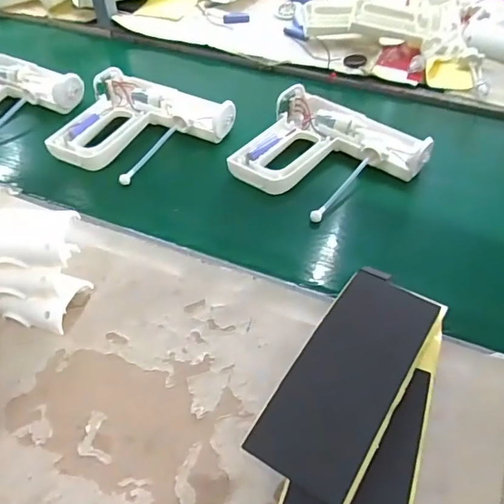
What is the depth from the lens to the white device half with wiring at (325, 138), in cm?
62.6
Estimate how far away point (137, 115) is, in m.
0.658
